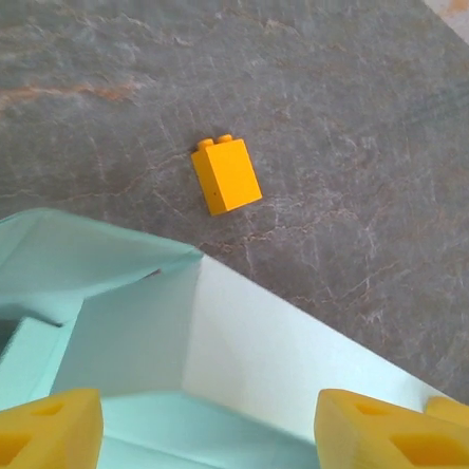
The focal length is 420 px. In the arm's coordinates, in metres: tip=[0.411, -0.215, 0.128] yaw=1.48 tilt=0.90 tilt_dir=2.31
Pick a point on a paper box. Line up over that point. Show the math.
Paper box: at (209, 370)
Where the gripper would land: (206, 407)
Offset right in the image ≈ 0.002 m
Offset up in the image ≈ 0.008 m
Image right, in the arm's axes = (cos(yaw), sin(yaw)) = (cos(1.48), sin(1.48)) = (0.091, 0.996)
Image up, in the arm's axes = (-sin(yaw), cos(yaw)) = (-0.996, 0.091)
Move = offset right × image right + offset up × image up = 0.002 × (0.091, 0.996) + 0.008 × (-0.996, 0.091) = (-0.008, 0.003) m
Target = tip + move = (0.411, -0.215) + (-0.008, 0.003) = (0.403, -0.212) m
Length of the move = √((-0.008)² + 0.003²) = 0.009 m
Lined up before the move (within 0.02 m)? 0.009 < 0.02, so yes
